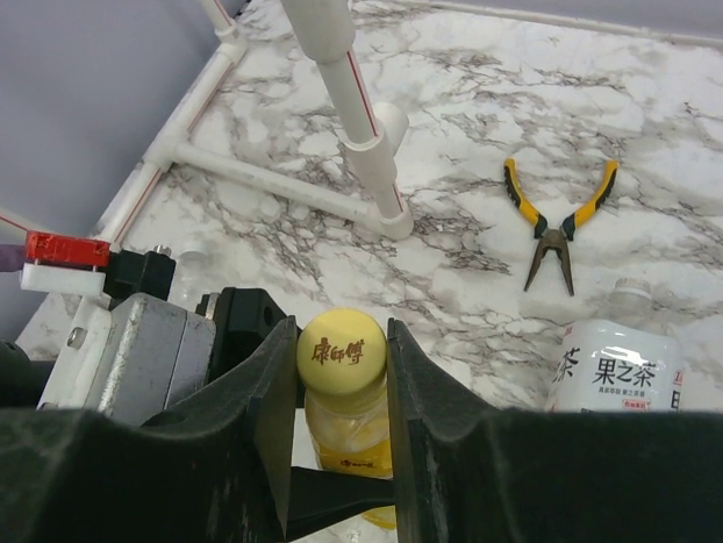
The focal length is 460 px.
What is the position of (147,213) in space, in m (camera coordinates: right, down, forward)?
(-0.297, -0.081, 0.631)

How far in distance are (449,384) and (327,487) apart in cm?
11.9

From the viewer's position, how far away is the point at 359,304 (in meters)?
0.494

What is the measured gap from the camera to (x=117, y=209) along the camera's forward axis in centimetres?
61.4

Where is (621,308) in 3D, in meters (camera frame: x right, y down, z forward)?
(0.223, 0.032, 0.385)

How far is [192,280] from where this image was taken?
536 mm

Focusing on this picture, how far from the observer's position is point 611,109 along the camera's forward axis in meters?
0.497

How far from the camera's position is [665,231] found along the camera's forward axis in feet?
1.424

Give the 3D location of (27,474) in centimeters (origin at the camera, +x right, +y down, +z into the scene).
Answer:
(-2.6, 1.6, 3.5)

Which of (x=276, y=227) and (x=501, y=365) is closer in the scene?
(x=501, y=365)

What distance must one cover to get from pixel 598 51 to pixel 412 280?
1.160 ft

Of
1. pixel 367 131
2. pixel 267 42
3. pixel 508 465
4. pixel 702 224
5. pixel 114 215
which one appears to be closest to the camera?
pixel 508 465

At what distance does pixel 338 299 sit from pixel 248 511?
41.8cm

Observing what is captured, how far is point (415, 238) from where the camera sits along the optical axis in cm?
50.4

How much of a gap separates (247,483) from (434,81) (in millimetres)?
579

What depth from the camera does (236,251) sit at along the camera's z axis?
56.4 centimetres

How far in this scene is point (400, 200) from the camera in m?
0.442

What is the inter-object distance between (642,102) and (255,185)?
45.4 cm

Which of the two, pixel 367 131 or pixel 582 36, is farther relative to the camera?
pixel 582 36

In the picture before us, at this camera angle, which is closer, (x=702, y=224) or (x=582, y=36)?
(x=702, y=224)

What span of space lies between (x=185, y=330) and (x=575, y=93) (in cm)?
54.1

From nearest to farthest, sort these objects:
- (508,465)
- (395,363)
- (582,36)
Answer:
(508,465), (395,363), (582,36)

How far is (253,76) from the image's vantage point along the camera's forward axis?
67.4 centimetres
